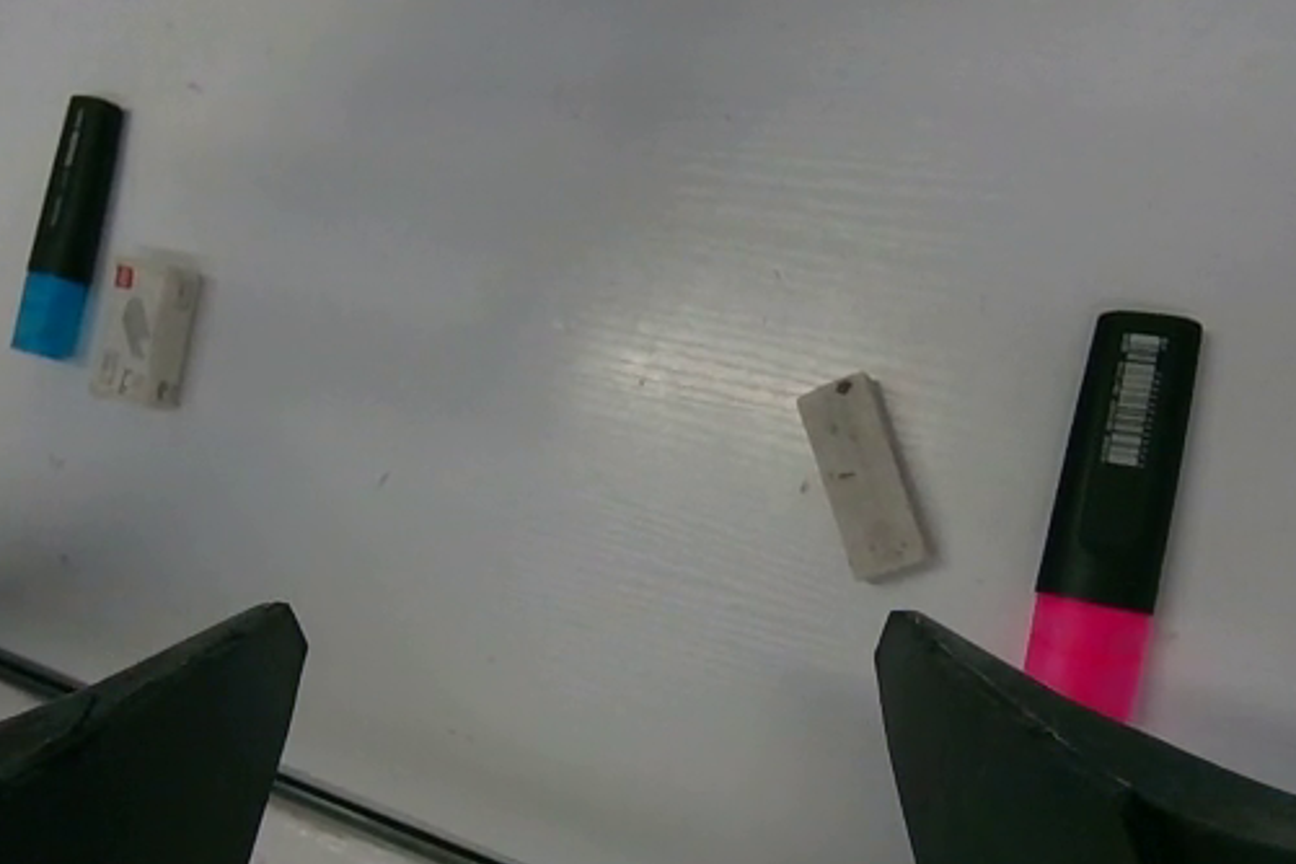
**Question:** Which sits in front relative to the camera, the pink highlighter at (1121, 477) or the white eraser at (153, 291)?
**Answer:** pink highlighter

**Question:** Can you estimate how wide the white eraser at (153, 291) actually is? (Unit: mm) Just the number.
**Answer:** 33

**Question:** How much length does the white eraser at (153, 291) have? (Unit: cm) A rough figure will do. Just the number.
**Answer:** 5

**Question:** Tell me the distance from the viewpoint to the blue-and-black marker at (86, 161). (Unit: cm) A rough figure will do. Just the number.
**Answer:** 40

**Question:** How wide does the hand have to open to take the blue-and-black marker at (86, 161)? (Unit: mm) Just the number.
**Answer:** 24

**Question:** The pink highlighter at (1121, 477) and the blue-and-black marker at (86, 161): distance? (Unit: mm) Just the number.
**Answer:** 387

